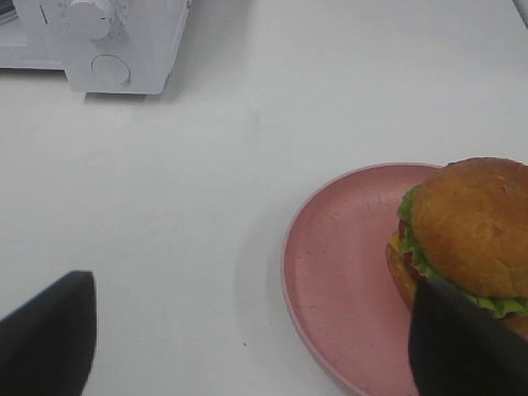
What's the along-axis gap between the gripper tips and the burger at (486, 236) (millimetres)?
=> The burger at (486, 236): 164 millimetres.
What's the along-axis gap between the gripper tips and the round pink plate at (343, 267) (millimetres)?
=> The round pink plate at (343, 267): 242 millimetres.
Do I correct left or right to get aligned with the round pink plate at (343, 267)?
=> Right, no doubt.
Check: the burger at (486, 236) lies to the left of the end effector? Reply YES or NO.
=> NO.
